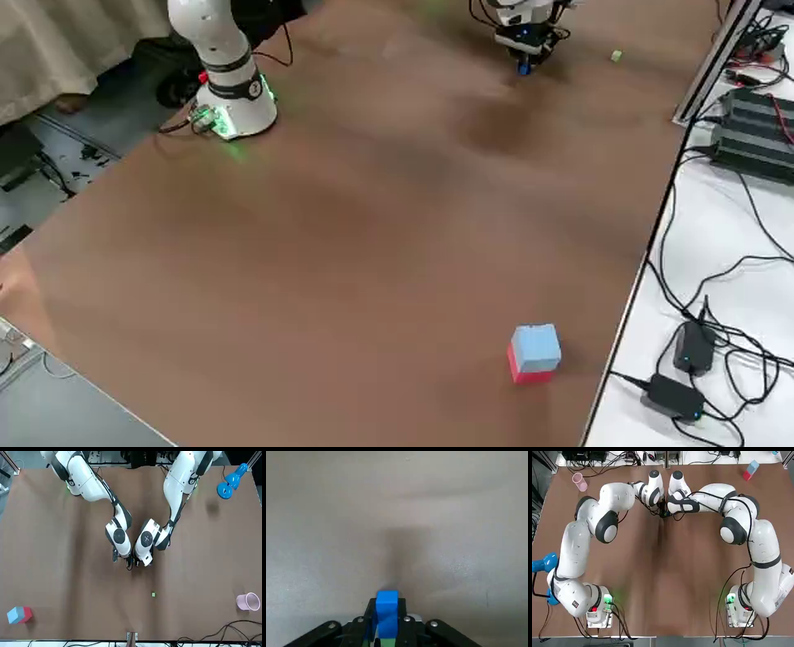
[request] How far into the scene is the blue cube at pixel <387, 602>, counting from the camera in inches? Format: JSON
[reply] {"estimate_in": 5.2}
